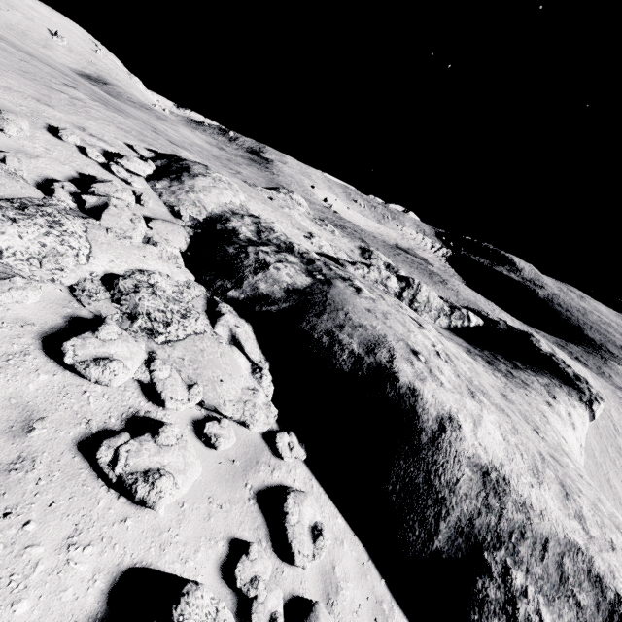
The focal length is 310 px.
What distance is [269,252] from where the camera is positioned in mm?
8797

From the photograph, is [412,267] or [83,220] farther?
[412,267]

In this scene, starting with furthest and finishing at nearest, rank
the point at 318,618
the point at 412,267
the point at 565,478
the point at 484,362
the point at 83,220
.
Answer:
the point at 412,267, the point at 484,362, the point at 565,478, the point at 83,220, the point at 318,618

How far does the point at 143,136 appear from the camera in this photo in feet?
45.5

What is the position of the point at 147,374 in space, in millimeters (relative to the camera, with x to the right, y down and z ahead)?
(-2351, 914, 4465)

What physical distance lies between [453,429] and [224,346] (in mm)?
4738

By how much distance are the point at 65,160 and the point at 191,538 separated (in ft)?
27.6

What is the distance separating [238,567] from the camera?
3580mm

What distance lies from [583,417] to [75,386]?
21.2 meters

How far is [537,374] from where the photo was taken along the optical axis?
1734 centimetres

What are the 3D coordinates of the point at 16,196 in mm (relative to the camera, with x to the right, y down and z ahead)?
(-4698, -1819, 4953)

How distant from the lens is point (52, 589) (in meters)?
2.54

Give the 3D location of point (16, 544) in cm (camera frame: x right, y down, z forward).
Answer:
(-244, 193, 257)

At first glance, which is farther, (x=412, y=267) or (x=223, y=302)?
(x=412, y=267)

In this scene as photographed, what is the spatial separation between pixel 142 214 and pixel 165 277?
9.18ft

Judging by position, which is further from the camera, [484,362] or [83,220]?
[484,362]

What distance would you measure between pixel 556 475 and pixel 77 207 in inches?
462

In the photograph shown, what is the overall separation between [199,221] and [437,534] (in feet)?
32.3

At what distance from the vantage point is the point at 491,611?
5.08 meters

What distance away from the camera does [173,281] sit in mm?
6246

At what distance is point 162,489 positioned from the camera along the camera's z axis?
342 cm

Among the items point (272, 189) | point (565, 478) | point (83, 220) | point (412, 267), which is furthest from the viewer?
point (412, 267)

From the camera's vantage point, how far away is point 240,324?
6.51 meters
